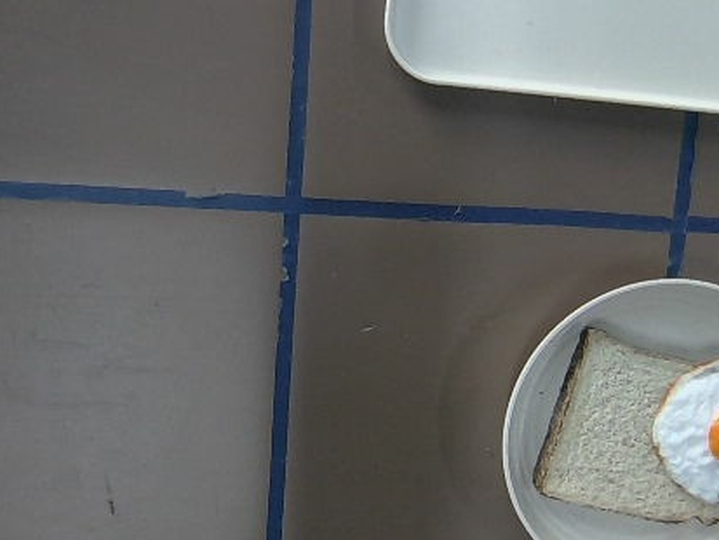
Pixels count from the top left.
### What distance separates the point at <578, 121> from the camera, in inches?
Depth: 19.7 inches.

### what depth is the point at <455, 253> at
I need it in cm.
The camera is 49.9 centimetres from the point at <455, 253>.

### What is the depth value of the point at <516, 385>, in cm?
Somewhere near 48.4 centimetres.

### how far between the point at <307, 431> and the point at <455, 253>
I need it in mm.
They're about 143 millimetres apart.

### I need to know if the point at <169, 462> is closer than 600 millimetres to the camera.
Yes

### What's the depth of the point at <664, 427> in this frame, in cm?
Roughly 50.1 centimetres.

